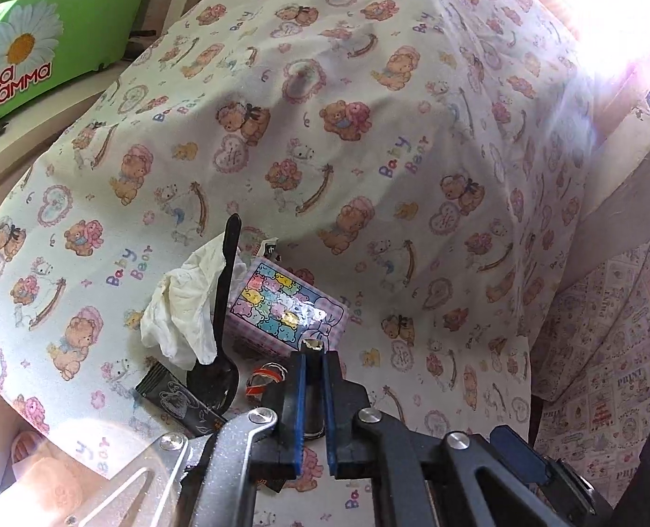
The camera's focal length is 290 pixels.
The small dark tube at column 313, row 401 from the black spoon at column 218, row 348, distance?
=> 63 mm
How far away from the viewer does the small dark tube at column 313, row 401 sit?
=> 117 mm
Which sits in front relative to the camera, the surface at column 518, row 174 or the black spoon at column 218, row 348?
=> the black spoon at column 218, row 348
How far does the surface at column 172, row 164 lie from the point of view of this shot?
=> 177 mm
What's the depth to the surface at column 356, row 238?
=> 213 mm
